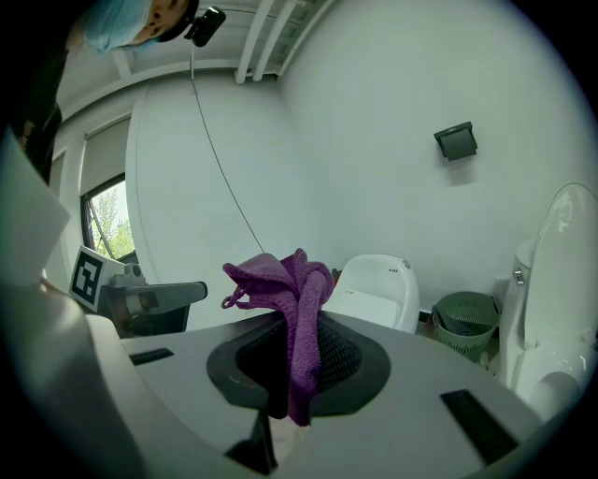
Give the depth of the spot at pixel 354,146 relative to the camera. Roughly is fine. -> 0.84 metres.
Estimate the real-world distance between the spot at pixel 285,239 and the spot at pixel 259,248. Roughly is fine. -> 0.23 metres.
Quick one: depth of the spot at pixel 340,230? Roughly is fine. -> 1.24 metres.
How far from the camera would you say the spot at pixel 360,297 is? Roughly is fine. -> 0.65 metres.
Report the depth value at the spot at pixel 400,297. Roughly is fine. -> 0.50 metres.
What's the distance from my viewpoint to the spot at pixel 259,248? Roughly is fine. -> 1.05 metres.
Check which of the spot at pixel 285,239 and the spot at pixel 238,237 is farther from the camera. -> The spot at pixel 285,239.
